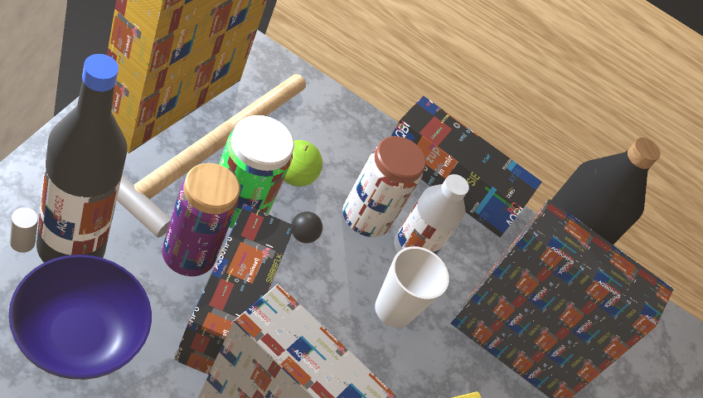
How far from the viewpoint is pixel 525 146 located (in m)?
1.75

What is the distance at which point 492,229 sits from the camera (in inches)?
50.95

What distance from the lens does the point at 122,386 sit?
100.6 cm

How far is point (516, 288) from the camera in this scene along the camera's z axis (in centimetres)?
108.7

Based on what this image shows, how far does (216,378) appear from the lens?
91.9 centimetres

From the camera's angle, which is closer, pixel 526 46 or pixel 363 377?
pixel 363 377

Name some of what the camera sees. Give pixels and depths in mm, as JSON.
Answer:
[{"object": "bowl", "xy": [79, 317], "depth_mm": 1032}, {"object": "ball", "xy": [307, 227], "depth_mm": 1158}]

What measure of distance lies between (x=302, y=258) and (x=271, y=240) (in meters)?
0.12

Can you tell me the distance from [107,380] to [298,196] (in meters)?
0.35

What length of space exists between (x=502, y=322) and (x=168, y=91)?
19.11 inches

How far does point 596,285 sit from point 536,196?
80.3 cm

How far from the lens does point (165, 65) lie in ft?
3.58

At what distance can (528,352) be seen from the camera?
114.1 centimetres

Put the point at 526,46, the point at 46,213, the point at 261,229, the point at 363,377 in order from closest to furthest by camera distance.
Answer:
the point at 363,377
the point at 46,213
the point at 261,229
the point at 526,46

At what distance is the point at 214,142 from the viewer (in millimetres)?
1204

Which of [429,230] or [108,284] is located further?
[429,230]

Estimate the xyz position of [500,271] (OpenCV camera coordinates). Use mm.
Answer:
(169, 82, 1084)

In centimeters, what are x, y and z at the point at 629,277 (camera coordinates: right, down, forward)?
(30.2, 8.5, 103.6)
